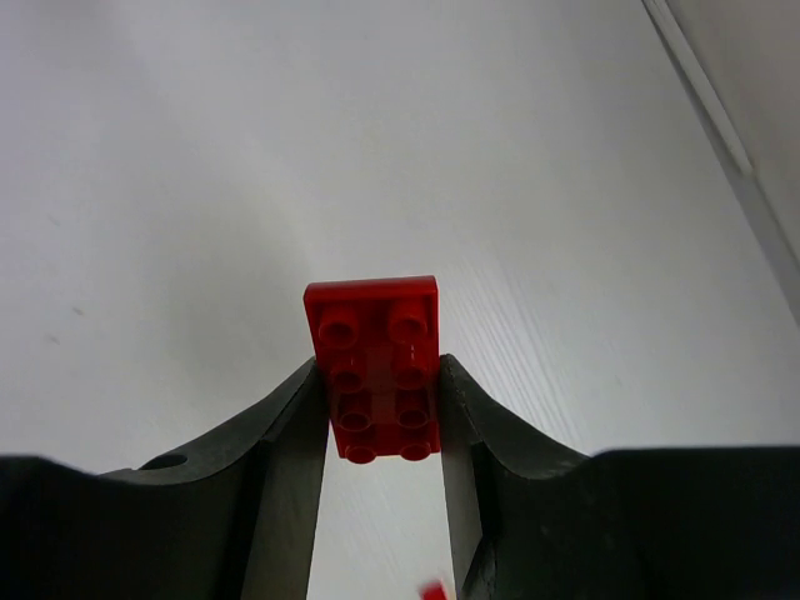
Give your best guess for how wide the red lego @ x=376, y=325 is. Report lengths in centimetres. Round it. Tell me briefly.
In reality, the red lego @ x=376, y=325 is 3 centimetres wide.
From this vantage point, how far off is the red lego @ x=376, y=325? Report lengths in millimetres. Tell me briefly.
The red lego @ x=376, y=325 is at a depth of 126 millimetres.
